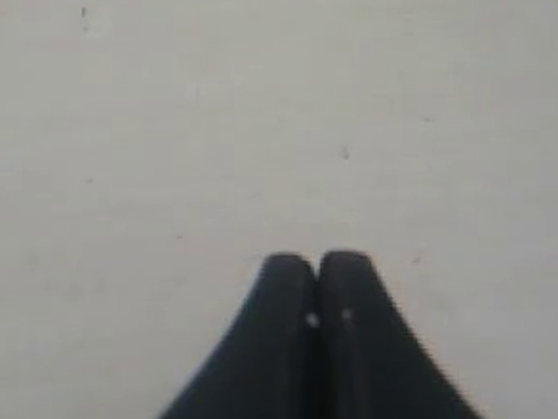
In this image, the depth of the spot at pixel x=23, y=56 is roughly 18.9 inches.
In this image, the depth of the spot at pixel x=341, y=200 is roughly 15.2 inches.
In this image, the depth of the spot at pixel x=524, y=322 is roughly 13.2 inches.
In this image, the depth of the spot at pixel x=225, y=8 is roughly 19.6 inches.
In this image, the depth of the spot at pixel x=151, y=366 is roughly 13.3 inches.
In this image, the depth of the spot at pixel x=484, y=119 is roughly 16.3 inches.
